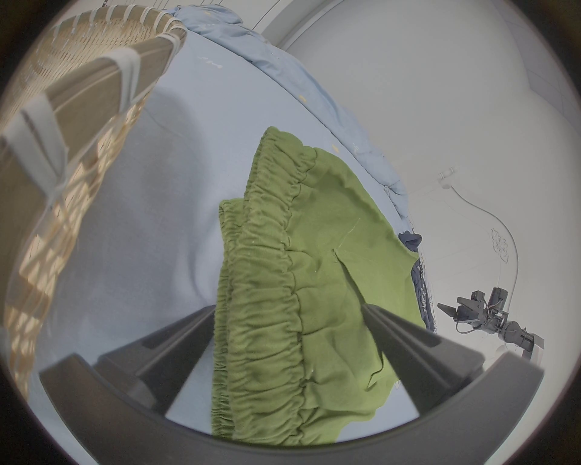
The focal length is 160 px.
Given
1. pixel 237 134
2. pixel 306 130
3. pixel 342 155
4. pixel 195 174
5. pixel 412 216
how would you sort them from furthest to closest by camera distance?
pixel 412 216, pixel 342 155, pixel 306 130, pixel 237 134, pixel 195 174

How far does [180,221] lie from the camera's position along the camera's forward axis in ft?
0.264

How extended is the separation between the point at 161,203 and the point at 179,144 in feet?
0.174

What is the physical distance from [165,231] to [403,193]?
101.6cm

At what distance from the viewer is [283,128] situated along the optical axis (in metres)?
0.214

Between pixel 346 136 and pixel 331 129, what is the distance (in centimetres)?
7.3

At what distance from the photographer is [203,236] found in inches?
3.44

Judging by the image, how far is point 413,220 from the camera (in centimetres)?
102.8

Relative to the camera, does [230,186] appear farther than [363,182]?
No

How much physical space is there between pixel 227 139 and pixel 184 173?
0.203 ft

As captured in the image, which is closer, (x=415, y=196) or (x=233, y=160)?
(x=233, y=160)

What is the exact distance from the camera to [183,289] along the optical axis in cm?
7.0

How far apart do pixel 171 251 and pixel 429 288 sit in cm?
118.9

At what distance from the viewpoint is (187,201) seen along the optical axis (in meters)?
0.087

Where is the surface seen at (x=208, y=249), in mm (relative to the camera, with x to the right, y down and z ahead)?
(-48, 10, 87)

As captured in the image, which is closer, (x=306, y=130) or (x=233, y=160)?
(x=233, y=160)

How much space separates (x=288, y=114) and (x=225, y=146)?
0.675 ft

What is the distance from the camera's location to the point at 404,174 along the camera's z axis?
1.247 meters

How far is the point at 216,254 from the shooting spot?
0.089 metres

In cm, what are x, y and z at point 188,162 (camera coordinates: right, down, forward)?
(-7.4, -5.0, 9.5)

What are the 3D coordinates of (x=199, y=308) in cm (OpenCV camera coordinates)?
(-4.8, 4.1, 7.1)

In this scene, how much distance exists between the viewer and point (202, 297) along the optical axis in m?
0.075

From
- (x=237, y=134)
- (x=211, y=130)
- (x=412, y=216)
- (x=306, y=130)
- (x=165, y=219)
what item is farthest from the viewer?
(x=412, y=216)
